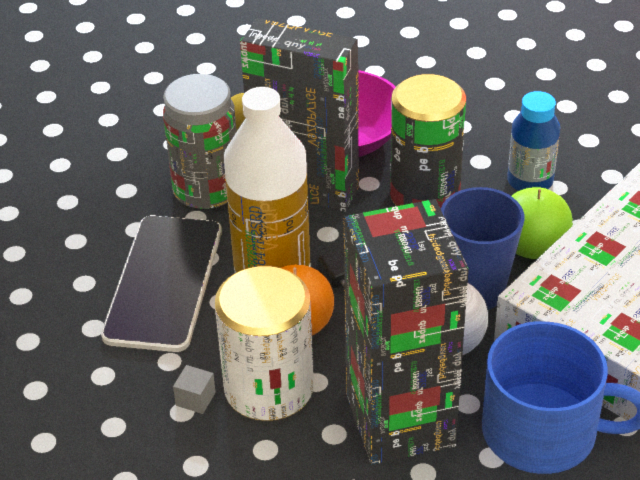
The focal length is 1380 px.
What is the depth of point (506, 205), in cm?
117.6
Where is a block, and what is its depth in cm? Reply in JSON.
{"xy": [194, 389], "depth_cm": 111.2}
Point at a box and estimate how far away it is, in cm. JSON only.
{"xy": [312, 100], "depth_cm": 121.8}
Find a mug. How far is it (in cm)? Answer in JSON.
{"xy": [548, 381], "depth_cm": 113.0}
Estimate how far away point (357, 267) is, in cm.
98.2
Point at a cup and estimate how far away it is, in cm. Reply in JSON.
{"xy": [485, 225], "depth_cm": 120.0}
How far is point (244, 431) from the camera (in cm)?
111.1
